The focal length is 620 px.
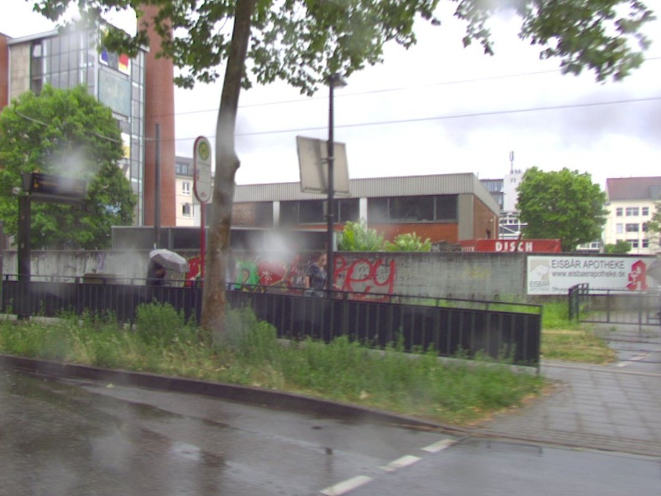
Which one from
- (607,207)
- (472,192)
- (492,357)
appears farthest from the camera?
(607,207)

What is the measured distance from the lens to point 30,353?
8964 millimetres

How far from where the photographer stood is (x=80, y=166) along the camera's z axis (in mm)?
36227

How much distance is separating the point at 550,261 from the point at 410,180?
6.96m

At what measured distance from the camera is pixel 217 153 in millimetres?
9154

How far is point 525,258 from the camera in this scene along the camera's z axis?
69.5 ft

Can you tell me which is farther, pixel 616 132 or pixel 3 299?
pixel 616 132

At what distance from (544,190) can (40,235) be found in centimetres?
3892

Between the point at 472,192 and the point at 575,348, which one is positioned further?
the point at 472,192

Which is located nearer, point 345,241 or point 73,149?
point 345,241

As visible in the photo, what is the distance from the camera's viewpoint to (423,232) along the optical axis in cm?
2627

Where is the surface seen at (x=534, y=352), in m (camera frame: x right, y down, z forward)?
(2.78, 1.41, 9.09)

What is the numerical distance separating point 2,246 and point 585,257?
60.2 ft

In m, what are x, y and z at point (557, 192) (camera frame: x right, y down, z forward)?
(17.13, -4.16, 50.85)

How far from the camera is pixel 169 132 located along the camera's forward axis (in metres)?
49.8

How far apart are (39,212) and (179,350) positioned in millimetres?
30329

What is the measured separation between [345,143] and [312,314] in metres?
2.88

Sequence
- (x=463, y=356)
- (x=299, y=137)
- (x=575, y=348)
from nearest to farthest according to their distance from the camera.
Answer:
(x=463, y=356), (x=299, y=137), (x=575, y=348)

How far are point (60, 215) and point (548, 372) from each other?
32998 mm

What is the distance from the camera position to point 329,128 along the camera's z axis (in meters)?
10.1

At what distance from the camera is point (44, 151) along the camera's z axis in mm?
35981

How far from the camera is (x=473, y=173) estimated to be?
84.3ft

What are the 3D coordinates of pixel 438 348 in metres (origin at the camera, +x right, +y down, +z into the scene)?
(1.55, 1.44, 9.48)
